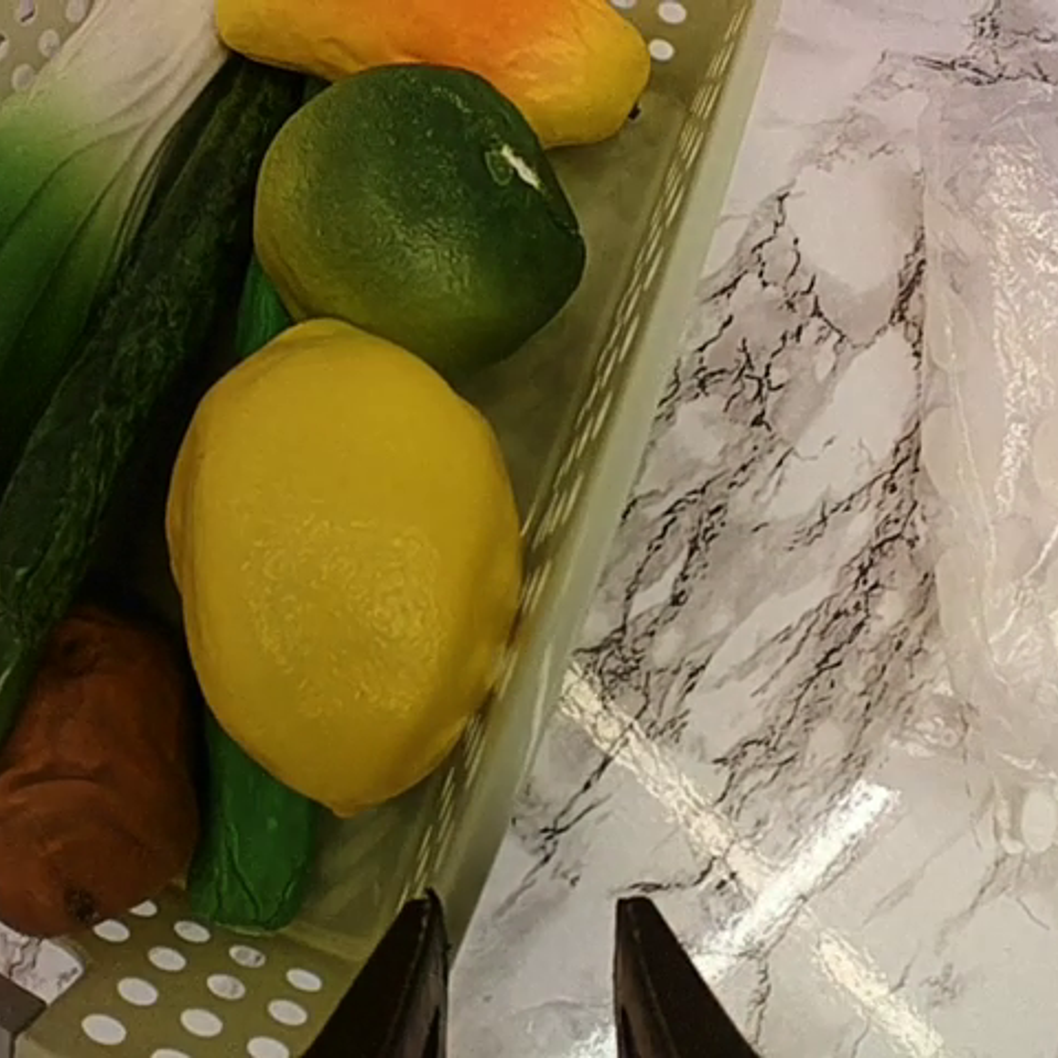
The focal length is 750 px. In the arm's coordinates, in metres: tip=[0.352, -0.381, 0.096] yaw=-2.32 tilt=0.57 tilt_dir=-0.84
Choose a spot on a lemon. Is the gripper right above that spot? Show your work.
Lemon: at (344, 519)
Spot straight below the gripper: (511, 803)
Gap right in the image ≈ -0.026 m
Gap up in the image ≈ 0.059 m
Image right, in the arm's axes = (cos(yaw), sin(yaw)) = (cos(-2.32), sin(-2.32)) = (-0.681, -0.732)
Image up, in the arm's axes = (-sin(yaw), cos(yaw)) = (0.732, -0.681)
Move = gap right × image right + gap up × image up = -0.026 × (-0.681, -0.732) + 0.059 × (0.732, -0.681) = (0.061, -0.021) m
Goal = tip + move = (0.352, -0.381) + (0.061, -0.021) = (0.413, -0.402) m
Length of the move = √(0.061² + (-0.021)²) = 0.065 m
Lined up (within 0.02 m)? 0.065 ≥ 0.02, so no
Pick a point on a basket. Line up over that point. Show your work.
Basket: at (168, 986)
Spot straight below the gripper: (511, 803)
Gap right in the image ≈ -0.075 m
Gap up in the image ≈ -0.034 m
Image right, in the arm's axes = (cos(yaw), sin(yaw)) = (cos(-2.32), sin(-2.32)) = (-0.681, -0.732)
Image up, in the arm's axes = (-sin(yaw), cos(yaw)) = (0.732, -0.681)
Move = gap right × image right + gap up × image up = -0.075 × (-0.681, -0.732) + (-0.034) × (0.732, -0.681) = (0.026, 0.078) m
Goal = tip + move = (0.352, -0.381) + (0.026, 0.078) = (0.378, -0.303) m
Length of the move = √(0.026² + 0.078²) = 0.082 m
Lined up to begin with (within 0.02 m)? 0.082 ≥ 0.02, so no
